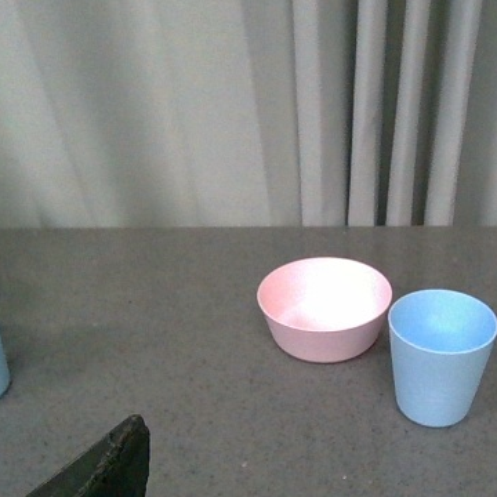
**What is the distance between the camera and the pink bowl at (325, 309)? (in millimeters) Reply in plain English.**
About 539 mm.

